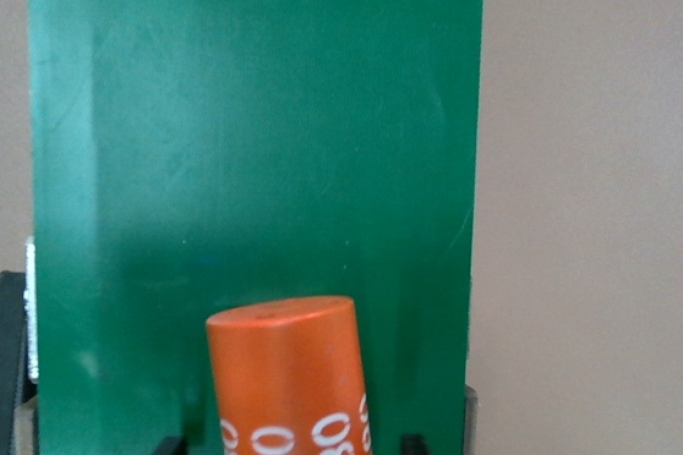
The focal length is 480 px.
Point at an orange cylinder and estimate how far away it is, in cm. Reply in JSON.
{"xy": [285, 356], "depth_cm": 12.5}
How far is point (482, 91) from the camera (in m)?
0.250
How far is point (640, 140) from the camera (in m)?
0.269
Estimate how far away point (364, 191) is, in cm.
16.5
